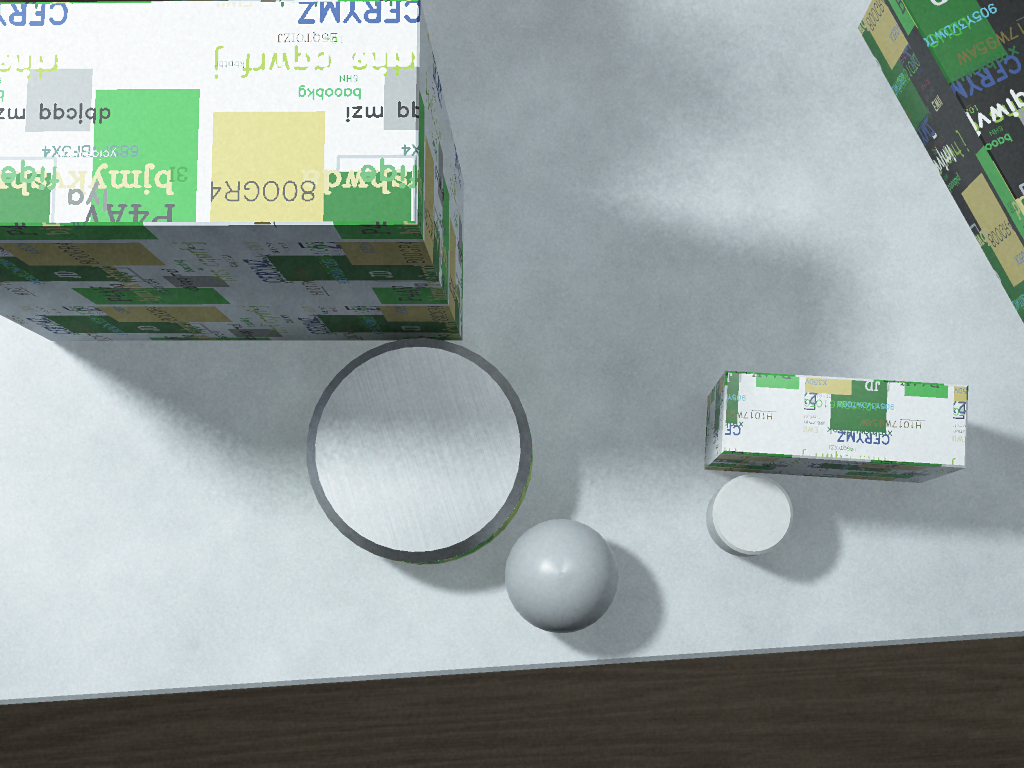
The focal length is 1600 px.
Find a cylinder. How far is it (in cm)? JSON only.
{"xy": [749, 515], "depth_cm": 59.4}
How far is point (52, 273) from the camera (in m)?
0.510
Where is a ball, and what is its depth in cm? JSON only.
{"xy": [561, 576], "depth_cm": 58.1}
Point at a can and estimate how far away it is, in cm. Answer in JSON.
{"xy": [419, 451], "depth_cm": 59.7}
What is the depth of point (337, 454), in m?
0.598
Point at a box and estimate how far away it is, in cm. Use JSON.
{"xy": [836, 427], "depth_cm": 55.6}
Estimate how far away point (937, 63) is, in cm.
58.7
